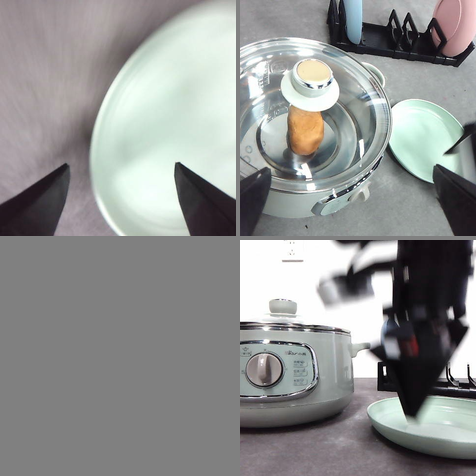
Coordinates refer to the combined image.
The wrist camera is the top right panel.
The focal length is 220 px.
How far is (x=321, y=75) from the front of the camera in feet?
0.849

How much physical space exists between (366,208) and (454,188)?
312 millimetres

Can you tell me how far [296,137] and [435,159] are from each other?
311 mm

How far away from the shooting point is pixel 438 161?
1.583 ft

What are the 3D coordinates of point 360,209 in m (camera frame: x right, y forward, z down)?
(0.004, 0.382, 0.156)

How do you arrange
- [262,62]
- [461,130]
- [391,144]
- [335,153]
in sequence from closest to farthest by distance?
[262,62], [335,153], [391,144], [461,130]

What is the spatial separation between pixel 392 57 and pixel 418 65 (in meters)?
0.083

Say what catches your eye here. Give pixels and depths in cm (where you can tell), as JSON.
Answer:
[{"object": "black rack", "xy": [398, 41], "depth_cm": 61.3}, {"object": "blue plate", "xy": [353, 19], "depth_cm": 48.9}, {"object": "glass lid", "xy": [250, 93]}, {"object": "potato", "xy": [305, 130], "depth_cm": 31.9}]

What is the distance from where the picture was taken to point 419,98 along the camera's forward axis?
580 mm

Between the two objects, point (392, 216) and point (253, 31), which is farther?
point (253, 31)

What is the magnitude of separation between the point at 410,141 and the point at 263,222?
31.8cm

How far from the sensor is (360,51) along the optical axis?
0.603 m

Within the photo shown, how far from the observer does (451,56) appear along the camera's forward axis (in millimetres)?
661

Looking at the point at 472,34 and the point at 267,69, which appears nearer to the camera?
the point at 267,69

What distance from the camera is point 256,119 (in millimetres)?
365

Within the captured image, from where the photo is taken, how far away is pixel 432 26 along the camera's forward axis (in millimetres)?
673

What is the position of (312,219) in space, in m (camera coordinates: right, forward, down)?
(-0.071, 0.352, 0.160)

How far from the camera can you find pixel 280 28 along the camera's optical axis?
0.575 m
